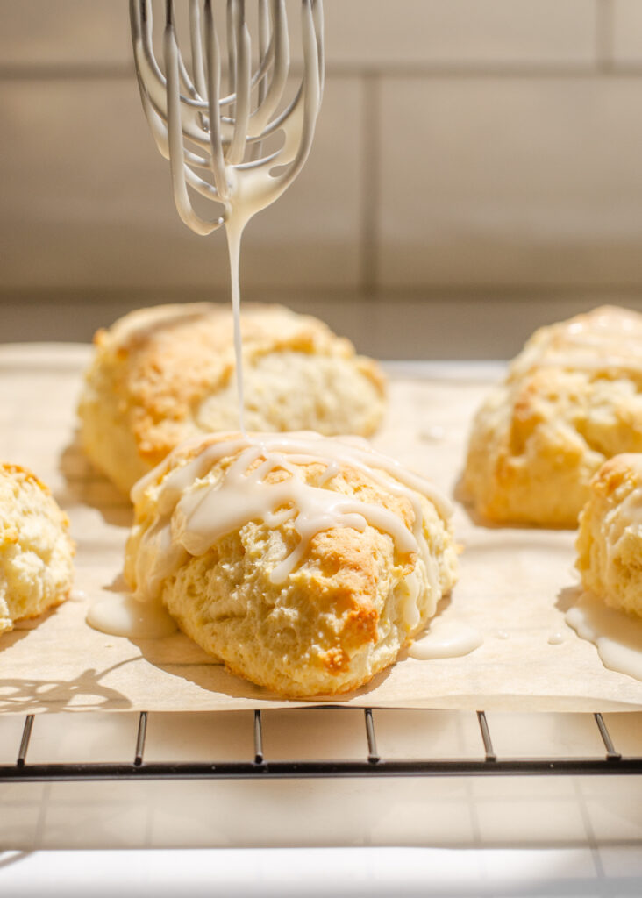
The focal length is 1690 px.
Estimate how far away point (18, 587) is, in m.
0.398
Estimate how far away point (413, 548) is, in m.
0.395
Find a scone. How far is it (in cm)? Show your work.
Location: (292, 557)
Opposite edges: (136, 522), (448, 589)
Size in the image = √((448 − 136)² + (589 − 522)²) = 319 px
Actual size ≈ 7.4 cm
Depth = focal length × actual size ÷ size in the image = 1690 × 7.4 ÷ 319 = 39.2 cm
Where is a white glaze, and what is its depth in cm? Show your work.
Location: (274, 502)
Opposite edges: (135, 502), (445, 497)
Size in the image = √((445 − 135)² + (502 − 497)²) = 310 px
Actual size ≈ 7.4 cm
Depth = focal length × actual size ÷ size in the image = 1690 × 7.4 ÷ 310 = 40.3 cm
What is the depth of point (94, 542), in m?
0.457
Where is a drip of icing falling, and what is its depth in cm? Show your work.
Location: (236, 310)
Opposite edges: (231, 221), (243, 435)
Size in the image = √((243 − 231)² + (435 − 221)²) = 214 px
Actual size ≈ 5.0 cm
Depth = focal length × actual size ÷ size in the image = 1690 × 5.0 ÷ 214 = 39.5 cm
